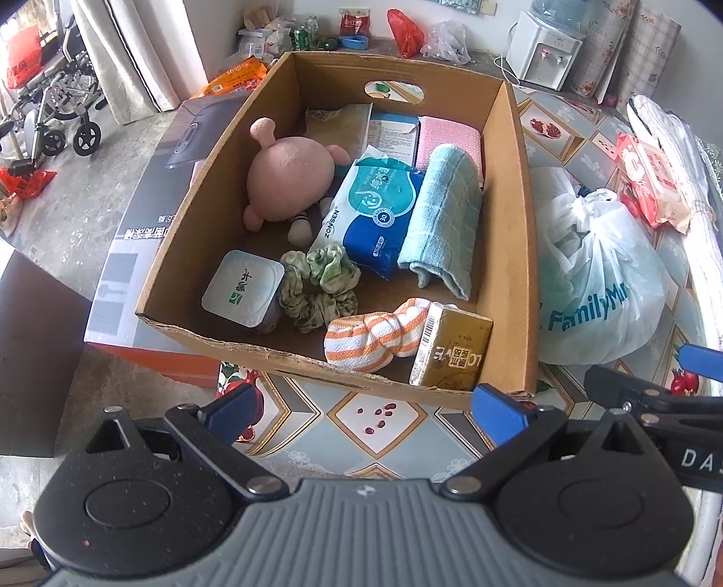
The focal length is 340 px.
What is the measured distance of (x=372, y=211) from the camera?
0.30m

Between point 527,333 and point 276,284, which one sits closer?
point 527,333

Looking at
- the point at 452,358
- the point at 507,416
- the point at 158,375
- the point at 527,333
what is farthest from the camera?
the point at 158,375

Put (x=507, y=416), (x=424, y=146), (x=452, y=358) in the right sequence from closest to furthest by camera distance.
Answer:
(x=507, y=416)
(x=452, y=358)
(x=424, y=146)

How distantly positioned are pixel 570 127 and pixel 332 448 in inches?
24.73

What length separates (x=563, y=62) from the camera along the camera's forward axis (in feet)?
3.57

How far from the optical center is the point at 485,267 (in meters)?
0.31

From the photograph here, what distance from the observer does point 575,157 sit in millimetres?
428

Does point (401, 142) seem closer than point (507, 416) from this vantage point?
No

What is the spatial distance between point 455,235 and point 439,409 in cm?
16.0

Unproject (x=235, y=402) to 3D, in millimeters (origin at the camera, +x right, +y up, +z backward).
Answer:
(-47, -34, -112)

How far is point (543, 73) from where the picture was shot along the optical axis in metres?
1.20

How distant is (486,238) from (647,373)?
274mm

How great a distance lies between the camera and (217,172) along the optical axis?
0.26 m

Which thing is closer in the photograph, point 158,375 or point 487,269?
point 487,269

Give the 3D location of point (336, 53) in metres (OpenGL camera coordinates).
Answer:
(-0.035, 0.312, -0.324)

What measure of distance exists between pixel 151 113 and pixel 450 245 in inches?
60.44

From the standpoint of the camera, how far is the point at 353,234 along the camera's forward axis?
300 millimetres

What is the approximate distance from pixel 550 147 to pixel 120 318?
2.223 feet

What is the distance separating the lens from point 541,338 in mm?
273

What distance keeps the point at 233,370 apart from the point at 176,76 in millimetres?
1441

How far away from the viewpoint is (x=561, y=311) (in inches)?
10.23

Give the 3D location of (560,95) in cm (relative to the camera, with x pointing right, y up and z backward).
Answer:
(100.1, 109.2, -124.9)
